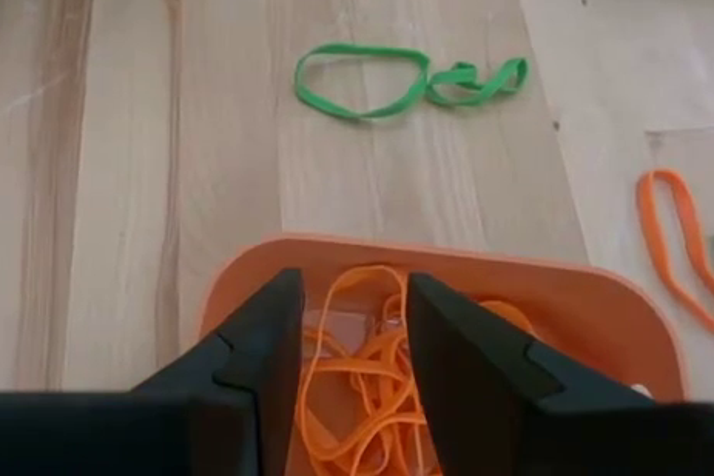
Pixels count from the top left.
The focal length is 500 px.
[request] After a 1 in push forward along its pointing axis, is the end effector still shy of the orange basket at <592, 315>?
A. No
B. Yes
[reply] B. Yes
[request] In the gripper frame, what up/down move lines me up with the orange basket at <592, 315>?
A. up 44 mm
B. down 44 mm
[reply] B. down 44 mm
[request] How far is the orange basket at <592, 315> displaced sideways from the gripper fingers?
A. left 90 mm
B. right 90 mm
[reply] B. right 90 mm
